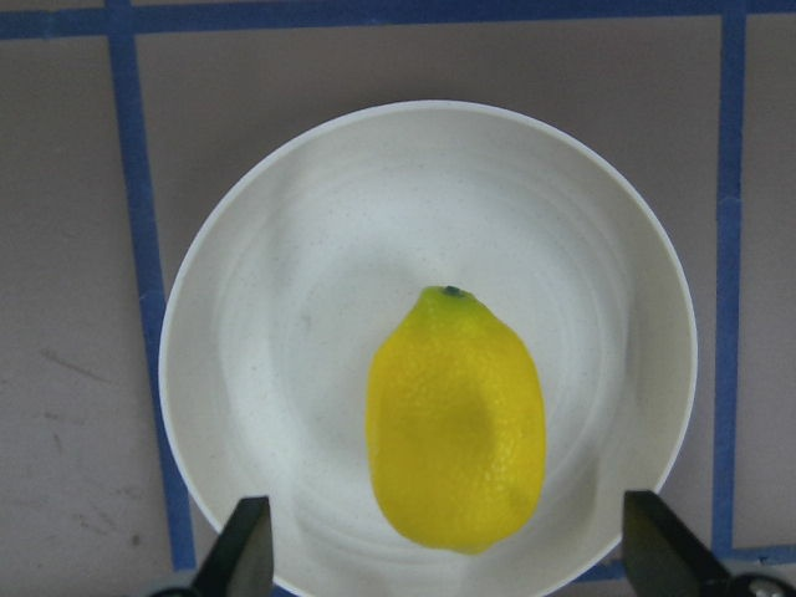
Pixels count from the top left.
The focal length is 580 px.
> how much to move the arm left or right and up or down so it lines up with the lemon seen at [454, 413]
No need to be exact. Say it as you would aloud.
Five millimetres right, twenty-one millimetres up
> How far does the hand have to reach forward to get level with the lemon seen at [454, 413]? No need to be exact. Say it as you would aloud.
Eighteen millimetres
